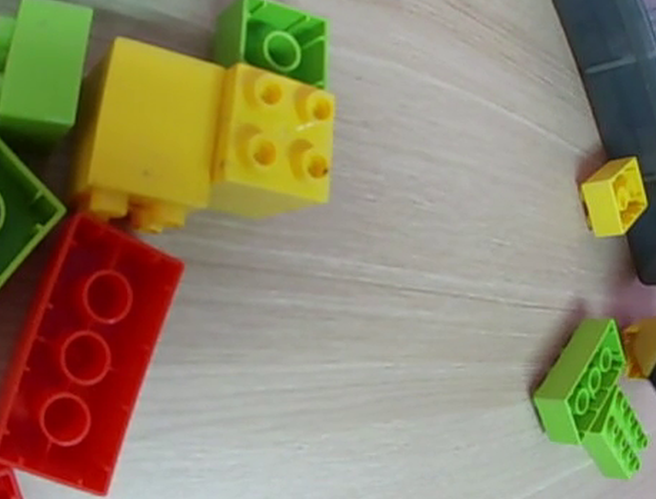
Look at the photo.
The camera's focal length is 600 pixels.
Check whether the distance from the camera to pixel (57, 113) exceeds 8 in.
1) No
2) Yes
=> 1)
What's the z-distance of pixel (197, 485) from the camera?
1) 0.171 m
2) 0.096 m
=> 1)
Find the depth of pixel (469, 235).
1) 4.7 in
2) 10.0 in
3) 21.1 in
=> 2)
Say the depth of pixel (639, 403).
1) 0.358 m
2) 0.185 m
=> 1)
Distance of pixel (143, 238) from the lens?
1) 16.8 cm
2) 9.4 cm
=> 1)
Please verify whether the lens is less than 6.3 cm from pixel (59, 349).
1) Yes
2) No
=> 2)
